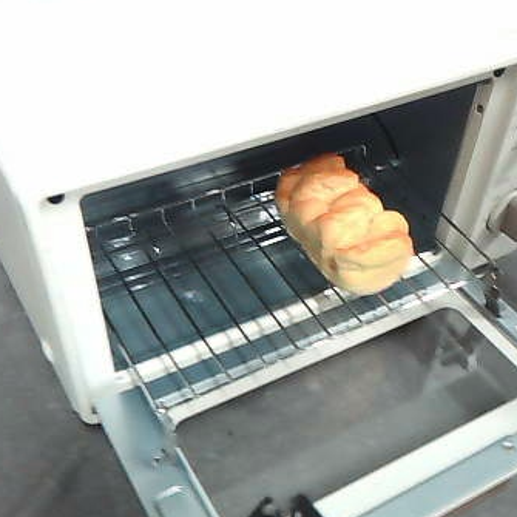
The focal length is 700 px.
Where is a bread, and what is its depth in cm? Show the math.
Pixel: (344, 223)
Endpoints: (308, 258), (374, 193)
Size in the image = sqrt((374 - 308)^2 + (258 - 193)^2) = 93 px
True size: about 5.8 cm
Depth = focal length * true size / size in the image = 700 * 5.8 / 93 = 43.7 cm
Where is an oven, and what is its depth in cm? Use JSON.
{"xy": [243, 71], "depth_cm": 36.6}
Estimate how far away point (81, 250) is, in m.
0.329
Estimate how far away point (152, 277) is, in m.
0.525
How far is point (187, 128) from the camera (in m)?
0.330
